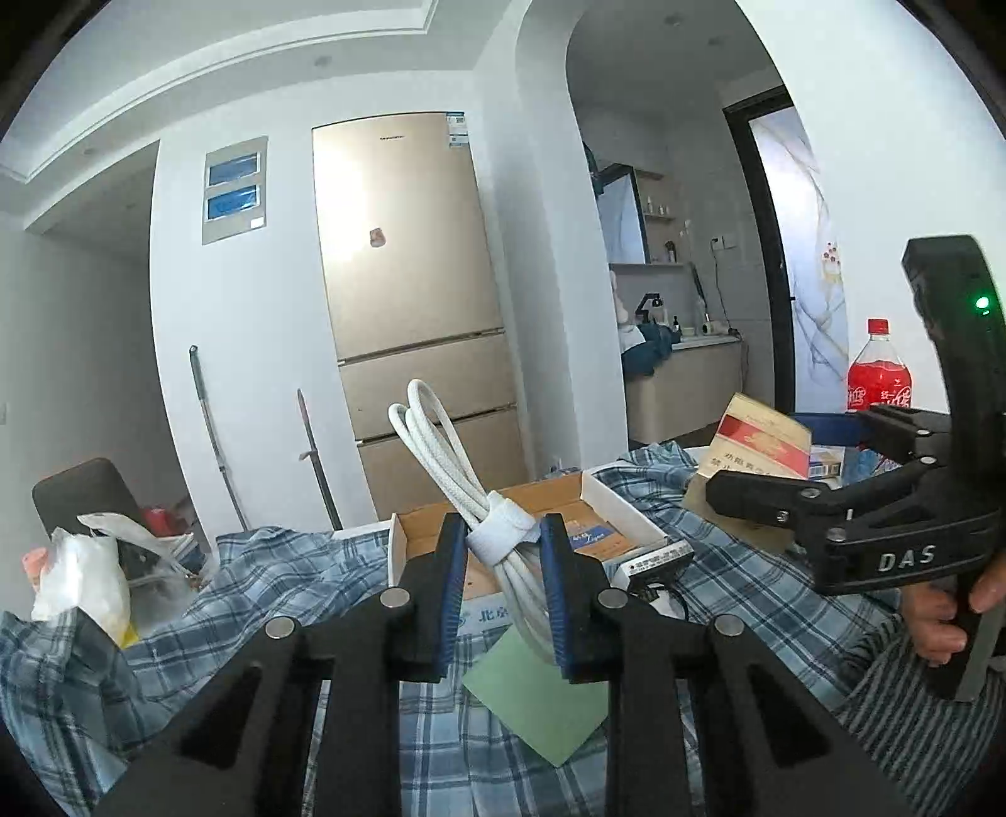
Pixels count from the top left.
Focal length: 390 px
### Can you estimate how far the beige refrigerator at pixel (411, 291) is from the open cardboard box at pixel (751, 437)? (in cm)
approximately 109.2 centimeters

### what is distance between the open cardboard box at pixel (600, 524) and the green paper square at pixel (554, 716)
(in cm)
approximately 23.5 centimeters

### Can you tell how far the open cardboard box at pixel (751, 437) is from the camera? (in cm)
approximately 16.6 centimeters

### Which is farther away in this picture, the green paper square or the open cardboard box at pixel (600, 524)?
the open cardboard box

